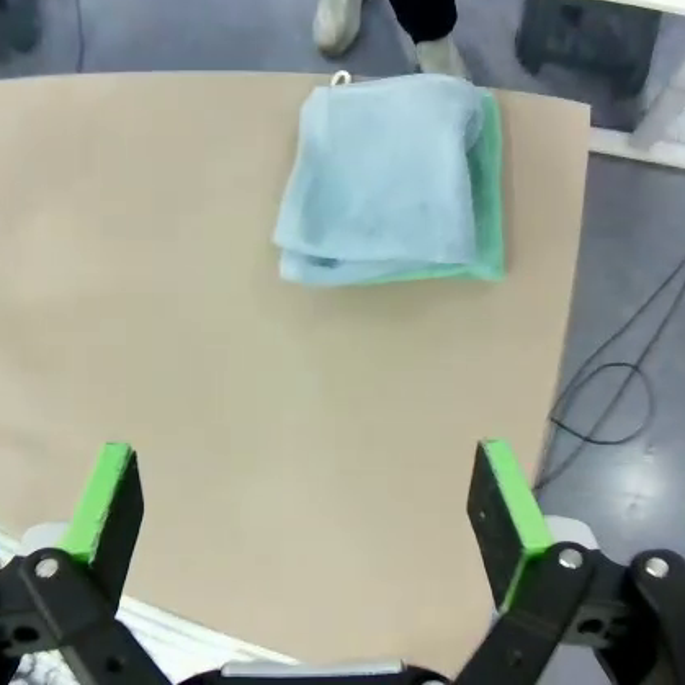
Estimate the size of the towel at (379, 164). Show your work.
Actual span ≈ 17.7 cm
Edges: (379, 80), (379, 280)
Apparent span = 280 − 80 = 200 px
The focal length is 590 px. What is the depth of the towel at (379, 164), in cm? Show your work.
Distance from the camera = focal length × actual span / apparent span = 590 × 17.7 / 200 = 52.2 cm
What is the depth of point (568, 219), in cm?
48.2
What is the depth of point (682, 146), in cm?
115.6
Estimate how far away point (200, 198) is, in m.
0.607
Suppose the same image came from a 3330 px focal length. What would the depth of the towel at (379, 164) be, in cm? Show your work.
Distance from the camera = focal length × actual span / apparent span = 3330 × 17.7 / 200 = 294.7 cm
